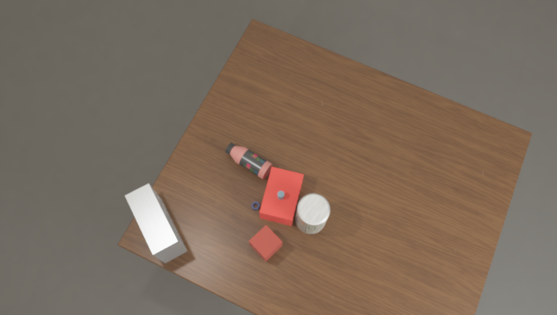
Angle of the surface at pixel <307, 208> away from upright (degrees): 90
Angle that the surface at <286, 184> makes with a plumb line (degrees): 90
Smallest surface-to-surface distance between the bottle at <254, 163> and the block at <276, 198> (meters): 0.008
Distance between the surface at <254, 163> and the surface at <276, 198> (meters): 0.110
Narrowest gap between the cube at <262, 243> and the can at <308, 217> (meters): 0.059
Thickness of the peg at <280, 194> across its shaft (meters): 0.016
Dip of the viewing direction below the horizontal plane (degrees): 69
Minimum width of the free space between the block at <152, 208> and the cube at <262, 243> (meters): 0.150
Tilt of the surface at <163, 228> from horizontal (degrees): 0
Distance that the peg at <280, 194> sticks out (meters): 0.022
